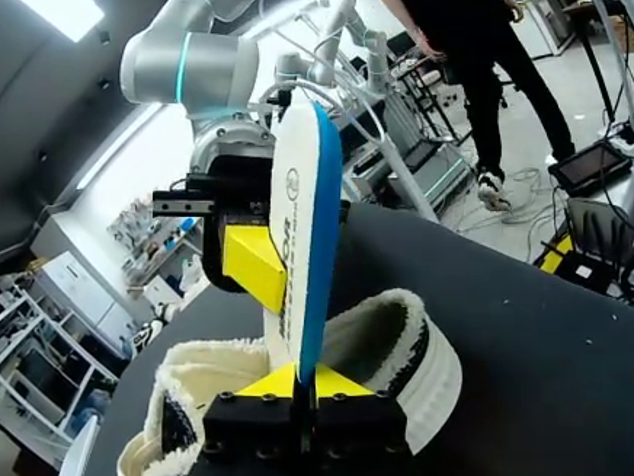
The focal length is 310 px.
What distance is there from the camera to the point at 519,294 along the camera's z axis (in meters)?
0.149

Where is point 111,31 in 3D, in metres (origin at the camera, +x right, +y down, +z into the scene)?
(-2.436, -2.562, 2.450)

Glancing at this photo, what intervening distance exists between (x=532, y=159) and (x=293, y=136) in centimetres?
192.4

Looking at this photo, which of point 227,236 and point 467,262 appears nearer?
point 227,236

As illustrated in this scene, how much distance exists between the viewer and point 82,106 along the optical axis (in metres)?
3.293

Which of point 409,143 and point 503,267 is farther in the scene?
point 409,143

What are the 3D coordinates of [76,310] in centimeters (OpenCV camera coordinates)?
(-310.1, 89.5, 298.9)

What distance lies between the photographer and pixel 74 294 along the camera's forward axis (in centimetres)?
310.5

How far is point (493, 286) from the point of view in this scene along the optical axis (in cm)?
16.8

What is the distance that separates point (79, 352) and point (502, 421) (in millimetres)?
3958

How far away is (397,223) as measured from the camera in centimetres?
31.3

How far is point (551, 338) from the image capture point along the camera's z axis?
11.4cm

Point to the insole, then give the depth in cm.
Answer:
(301, 248), 9.6 cm

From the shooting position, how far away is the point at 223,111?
1.028 ft

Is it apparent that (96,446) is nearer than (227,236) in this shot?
No

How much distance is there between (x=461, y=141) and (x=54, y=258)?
505.1 cm

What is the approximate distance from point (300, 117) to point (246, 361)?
0.116 meters

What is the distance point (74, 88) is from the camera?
2803mm
